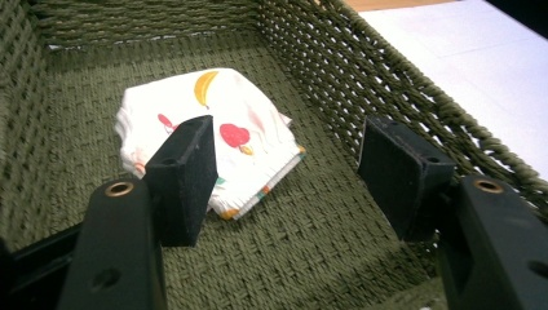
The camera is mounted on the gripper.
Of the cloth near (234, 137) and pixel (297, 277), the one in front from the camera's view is pixel (297, 277).
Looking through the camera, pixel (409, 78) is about 7.5 in away.
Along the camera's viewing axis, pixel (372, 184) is 4.0 in out.
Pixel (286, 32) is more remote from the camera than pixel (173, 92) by 2.5 in.
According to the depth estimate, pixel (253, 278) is 7.8 in from the camera.
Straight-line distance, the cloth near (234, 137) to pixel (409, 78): 5.6 in.
